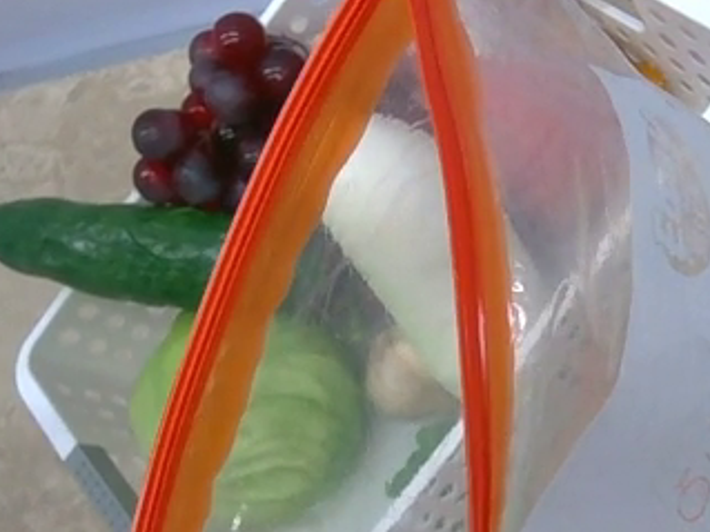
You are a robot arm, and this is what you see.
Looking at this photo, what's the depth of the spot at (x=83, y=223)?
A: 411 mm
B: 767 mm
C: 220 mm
A
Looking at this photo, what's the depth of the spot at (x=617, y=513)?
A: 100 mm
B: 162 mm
B
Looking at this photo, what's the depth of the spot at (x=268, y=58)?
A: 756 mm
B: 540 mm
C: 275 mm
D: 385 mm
D
